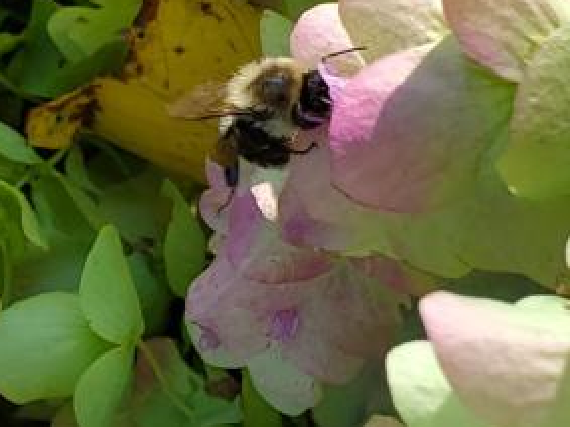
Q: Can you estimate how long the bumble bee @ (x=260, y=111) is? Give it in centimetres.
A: 1.9 centimeters.
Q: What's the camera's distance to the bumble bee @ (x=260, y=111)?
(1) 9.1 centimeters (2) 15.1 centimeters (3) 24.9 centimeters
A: 3
